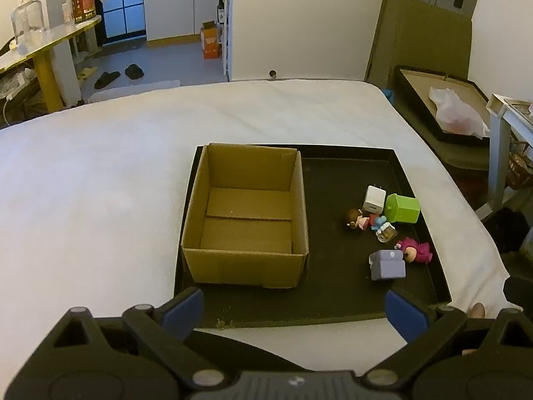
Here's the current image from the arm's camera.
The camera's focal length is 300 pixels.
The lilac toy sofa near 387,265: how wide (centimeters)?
5.4 cm wide.
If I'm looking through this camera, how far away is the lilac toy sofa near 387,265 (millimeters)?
414 mm.
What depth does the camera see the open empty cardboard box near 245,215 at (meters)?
It's 0.473 m away.
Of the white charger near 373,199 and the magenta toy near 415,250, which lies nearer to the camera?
The magenta toy is closer.
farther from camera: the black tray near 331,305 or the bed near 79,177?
The bed is the farther one.
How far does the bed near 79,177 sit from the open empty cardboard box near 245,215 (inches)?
I'd say 15.6 in.
